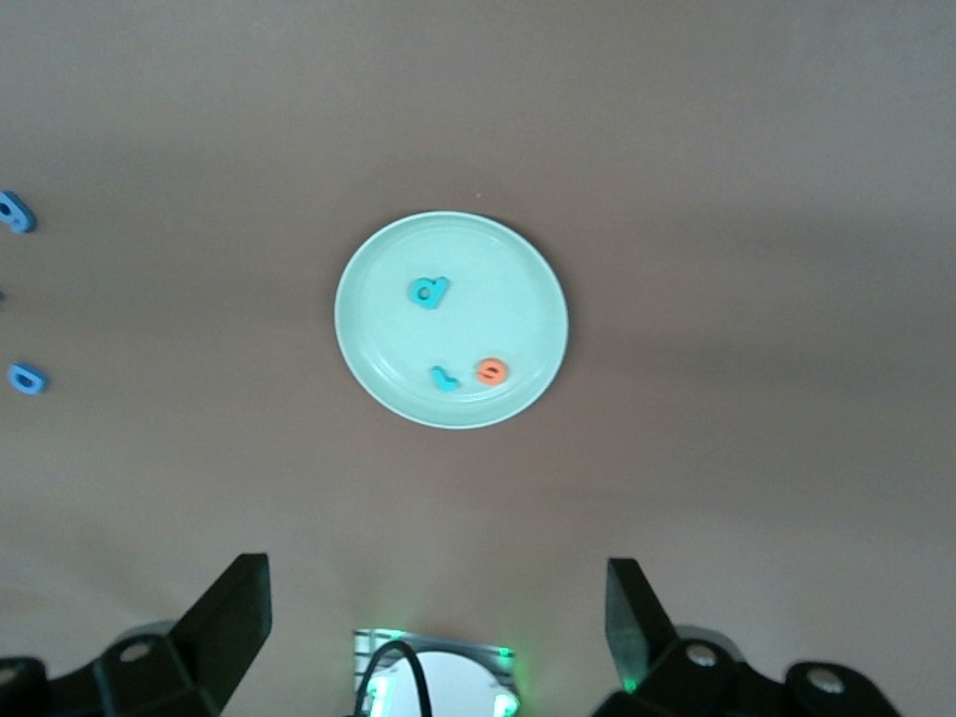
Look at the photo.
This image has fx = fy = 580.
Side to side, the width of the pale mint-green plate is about 19.7 cm.
